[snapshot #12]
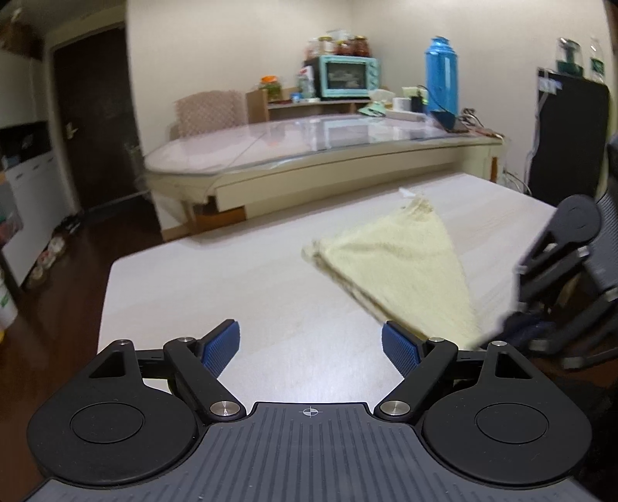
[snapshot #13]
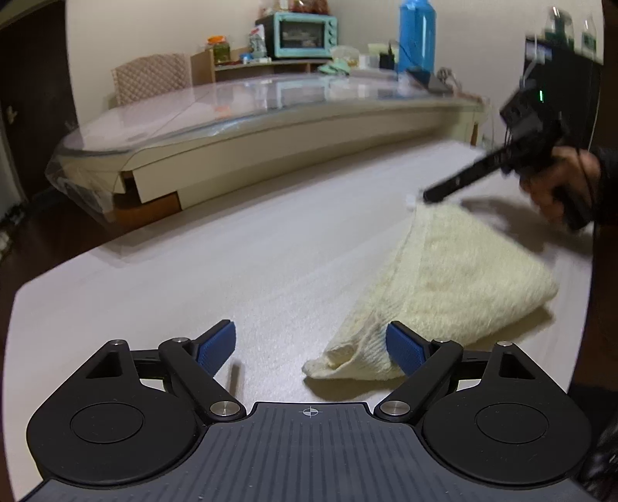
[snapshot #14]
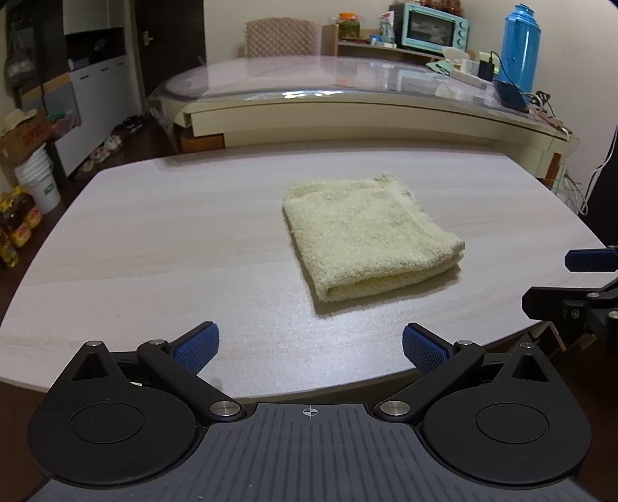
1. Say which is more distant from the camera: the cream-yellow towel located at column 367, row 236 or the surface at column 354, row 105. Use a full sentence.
Comparing the cream-yellow towel located at column 367, row 236 with the surface at column 354, row 105, the object at greater depth is the surface at column 354, row 105.
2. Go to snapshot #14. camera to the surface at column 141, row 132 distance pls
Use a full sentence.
The photo places the surface at column 141, row 132 at a depth of 241.7 centimetres.
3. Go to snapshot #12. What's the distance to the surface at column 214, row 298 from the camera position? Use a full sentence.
Looking through the camera, the surface at column 214, row 298 is about 30.4 centimetres away.
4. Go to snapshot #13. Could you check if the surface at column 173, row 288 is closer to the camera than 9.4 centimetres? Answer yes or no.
no
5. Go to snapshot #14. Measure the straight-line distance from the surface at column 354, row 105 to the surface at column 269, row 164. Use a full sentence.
The segment joining the surface at column 354, row 105 and the surface at column 269, row 164 has a length of 17.3 centimetres.
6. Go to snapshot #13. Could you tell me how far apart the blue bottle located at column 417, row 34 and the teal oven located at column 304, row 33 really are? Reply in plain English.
Straight-line distance, the blue bottle located at column 417, row 34 to the teal oven located at column 304, row 33: 101.8 centimetres.
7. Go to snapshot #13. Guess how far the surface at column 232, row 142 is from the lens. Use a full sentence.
The surface at column 232, row 142 appears at a camera distance of 30.5 centimetres.
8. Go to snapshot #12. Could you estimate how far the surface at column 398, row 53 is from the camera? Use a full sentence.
Seen from the camera, the surface at column 398, row 53 lies at a depth of 146.1 centimetres.
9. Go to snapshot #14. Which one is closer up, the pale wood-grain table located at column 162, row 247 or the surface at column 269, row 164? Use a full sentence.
In the comparison between the pale wood-grain table located at column 162, row 247 and the surface at column 269, row 164, the closer to the camera is the pale wood-grain table located at column 162, row 247.
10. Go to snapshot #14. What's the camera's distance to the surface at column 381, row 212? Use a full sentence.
The camera is separated from the surface at column 381, row 212 by 27.1 centimetres.
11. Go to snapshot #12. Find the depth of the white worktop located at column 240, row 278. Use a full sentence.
The white worktop located at column 240, row 278 has a depth from the camera of 33.4 centimetres.
